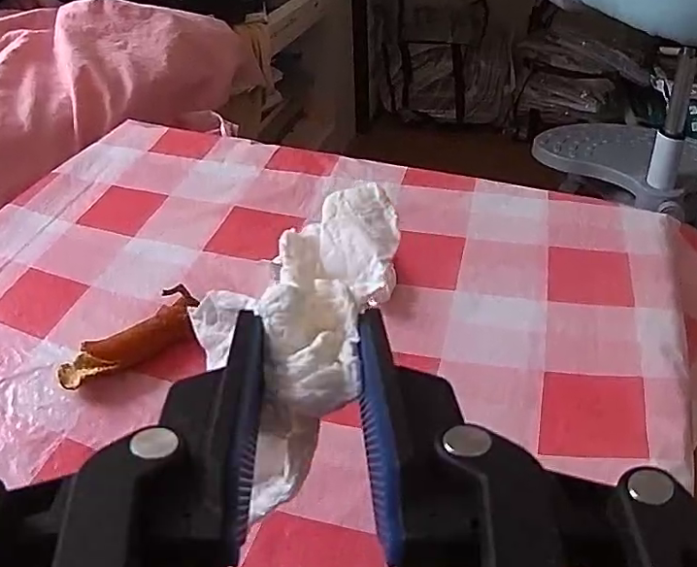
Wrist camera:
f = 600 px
distance from the crumpled white tissue @ <315, 341> to the surface at <242, 445> is roughly 3.4 cm
In the comparison between the surface at <431, 152> and the surface at <413, 483>, the closer to the camera is the surface at <413, 483>.
Relative to the camera, the surface at <325, 165> sits at a depth of 46.9 cm.
From the camera's viewpoint, the farther of the surface at <180, 6> and the crumpled white tissue @ <315, 341> is the surface at <180, 6>.
The photo places the surface at <181, 122> at a depth of 61.9 cm.
Of the surface at <242, 445> and the surface at <695, 191>, the one nearer the lens is the surface at <242, 445>.
